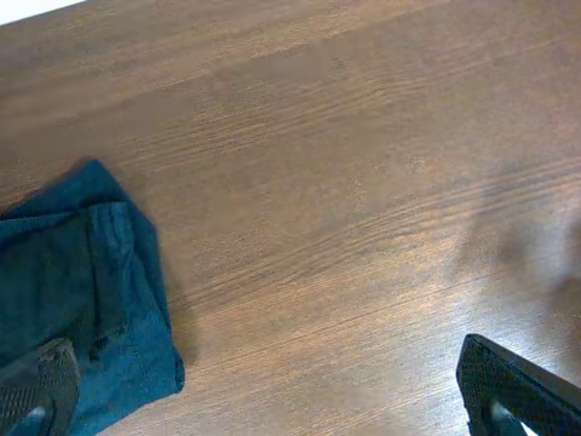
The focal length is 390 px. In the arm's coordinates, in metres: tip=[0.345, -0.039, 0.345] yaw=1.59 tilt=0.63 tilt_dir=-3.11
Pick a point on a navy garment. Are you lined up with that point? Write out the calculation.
Navy garment: pixel (16, 302)
Spot straight below the gripper: (272, 303)
Error right in the picture ≈ -0.252 m
Error up in the picture ≈ 0.000 m
Picture right, in the arm's axes = (cos(yaw), sin(yaw)) = (cos(1.59), sin(1.59)) = (-0.019, 1.000)
Picture up, in the arm's axes = (-sin(yaw), cos(yaw)) = (-1.000, -0.019)
Move = error right · picture right + error up · picture up = -0.252 · (-0.019, 1.000) + 0.000 · (-1.000, -0.019) = (0.005, -0.252) m
Target = tip + move = (0.345, -0.039) + (0.005, -0.252) = (0.350, -0.291) m
Distance to move = √(0.005² + (-0.252)²) = 0.252 m
Lined up (within 0.02 m)? 0.252 ≥ 0.02, so no
